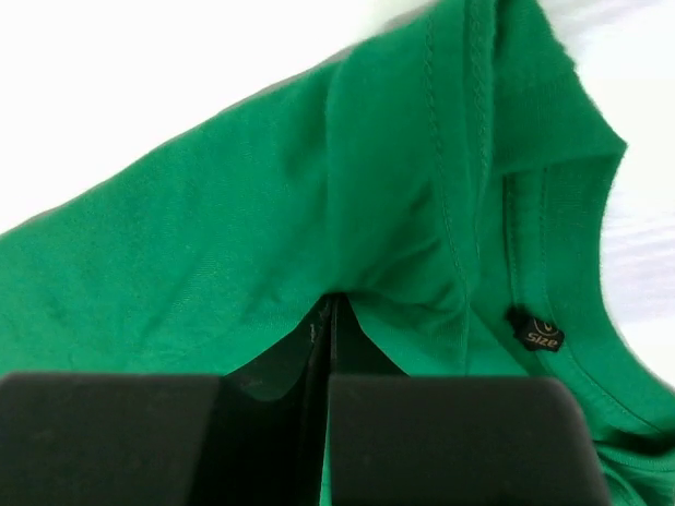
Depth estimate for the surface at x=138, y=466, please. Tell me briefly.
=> Looks like 3.0 cm.
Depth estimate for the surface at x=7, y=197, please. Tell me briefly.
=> That's 15.2 cm.
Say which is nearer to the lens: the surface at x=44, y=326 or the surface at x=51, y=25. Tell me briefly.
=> It's the surface at x=51, y=25.
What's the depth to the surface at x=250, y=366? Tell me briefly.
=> It's 8.6 cm away.
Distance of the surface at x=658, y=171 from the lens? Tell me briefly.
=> Roughly 10.5 cm.
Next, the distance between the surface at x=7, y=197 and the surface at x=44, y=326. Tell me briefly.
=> Looks like 5.8 cm.
